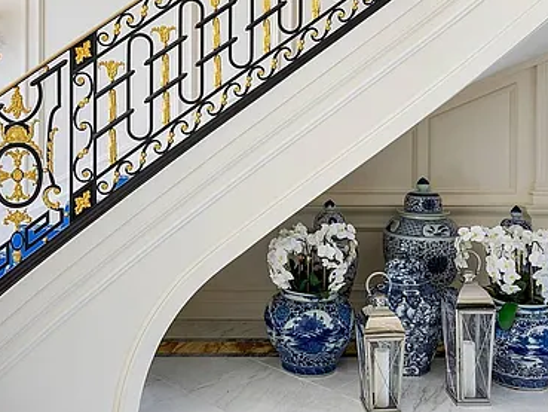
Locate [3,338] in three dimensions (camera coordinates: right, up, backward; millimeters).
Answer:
(-1130, -544, -3047)

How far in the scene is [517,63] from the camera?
4207mm

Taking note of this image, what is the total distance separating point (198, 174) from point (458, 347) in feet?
5.18

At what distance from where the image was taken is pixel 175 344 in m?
4.52

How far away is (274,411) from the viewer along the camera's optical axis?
11.7ft

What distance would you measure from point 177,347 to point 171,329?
31cm

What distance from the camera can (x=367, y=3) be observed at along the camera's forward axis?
3.05 m

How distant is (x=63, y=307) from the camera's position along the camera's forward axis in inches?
122

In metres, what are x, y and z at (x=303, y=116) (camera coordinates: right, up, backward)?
(0.13, 0.39, -3.07)

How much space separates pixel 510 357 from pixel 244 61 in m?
2.40

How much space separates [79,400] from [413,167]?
9.14 ft

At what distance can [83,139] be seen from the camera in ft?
15.1

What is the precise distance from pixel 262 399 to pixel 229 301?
55.2 inches

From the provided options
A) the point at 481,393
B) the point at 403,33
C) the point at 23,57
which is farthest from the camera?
the point at 23,57

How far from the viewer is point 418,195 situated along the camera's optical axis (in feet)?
13.4

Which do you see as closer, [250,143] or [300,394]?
[250,143]

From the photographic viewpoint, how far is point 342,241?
3.99 meters

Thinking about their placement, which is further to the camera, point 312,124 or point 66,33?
point 66,33

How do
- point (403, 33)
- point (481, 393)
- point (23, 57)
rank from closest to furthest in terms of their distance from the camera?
point (403, 33)
point (481, 393)
point (23, 57)

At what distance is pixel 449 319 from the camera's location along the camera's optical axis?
370 centimetres

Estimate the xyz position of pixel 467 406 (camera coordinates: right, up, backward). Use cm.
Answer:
(94, -96, -360)

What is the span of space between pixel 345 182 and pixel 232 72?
116 centimetres

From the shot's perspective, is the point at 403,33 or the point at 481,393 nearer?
the point at 403,33
